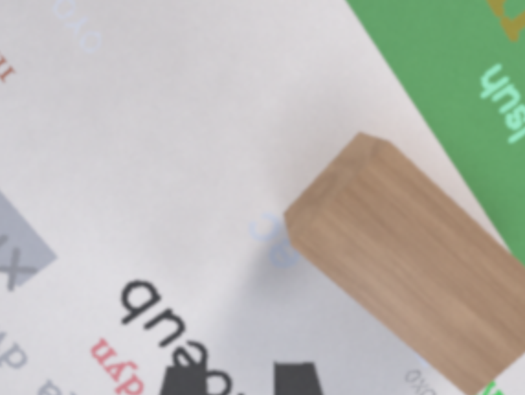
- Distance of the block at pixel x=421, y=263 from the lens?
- Somewhere near 10.0 cm.
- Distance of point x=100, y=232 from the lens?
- Somewhere near 12.6 cm.
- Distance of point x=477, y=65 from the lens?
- Somewhere near 11.7 cm.
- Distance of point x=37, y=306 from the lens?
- Somewhere near 13.1 cm.
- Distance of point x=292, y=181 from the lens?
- Somewhere near 12.3 cm.
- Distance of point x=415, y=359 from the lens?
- Somewhere near 13.8 cm.
